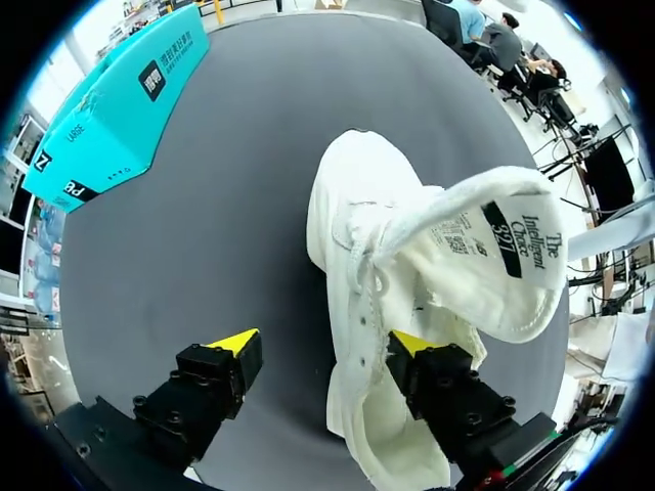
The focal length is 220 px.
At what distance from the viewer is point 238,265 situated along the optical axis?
0.186 m

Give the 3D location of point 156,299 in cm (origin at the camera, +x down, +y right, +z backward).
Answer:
(5.1, -17.9, -17.3)

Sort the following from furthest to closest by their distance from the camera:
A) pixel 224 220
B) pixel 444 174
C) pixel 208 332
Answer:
pixel 444 174, pixel 224 220, pixel 208 332

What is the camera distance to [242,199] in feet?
0.655

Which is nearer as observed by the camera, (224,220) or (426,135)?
(224,220)

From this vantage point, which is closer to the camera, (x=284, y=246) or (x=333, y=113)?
(x=284, y=246)

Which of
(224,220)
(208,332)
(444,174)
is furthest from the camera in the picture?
(444,174)

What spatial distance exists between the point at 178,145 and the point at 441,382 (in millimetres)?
336

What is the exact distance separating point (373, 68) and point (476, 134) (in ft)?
0.668

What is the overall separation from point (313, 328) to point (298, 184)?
137mm

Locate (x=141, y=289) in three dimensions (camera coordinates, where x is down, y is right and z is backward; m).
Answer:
(0.044, -0.204, -0.173)

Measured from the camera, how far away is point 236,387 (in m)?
0.073

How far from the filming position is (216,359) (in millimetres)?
67

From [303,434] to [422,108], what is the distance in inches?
16.96

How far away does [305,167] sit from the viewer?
0.210 meters

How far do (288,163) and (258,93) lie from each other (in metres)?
0.144

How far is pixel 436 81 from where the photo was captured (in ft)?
0.888

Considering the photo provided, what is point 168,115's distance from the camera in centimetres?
22.0

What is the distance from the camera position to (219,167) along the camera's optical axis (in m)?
0.207

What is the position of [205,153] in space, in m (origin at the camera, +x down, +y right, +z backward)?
(-0.115, -0.143, -0.210)

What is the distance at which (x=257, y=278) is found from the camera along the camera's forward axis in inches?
7.28

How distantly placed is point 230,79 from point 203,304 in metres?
0.340

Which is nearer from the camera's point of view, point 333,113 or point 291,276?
point 291,276
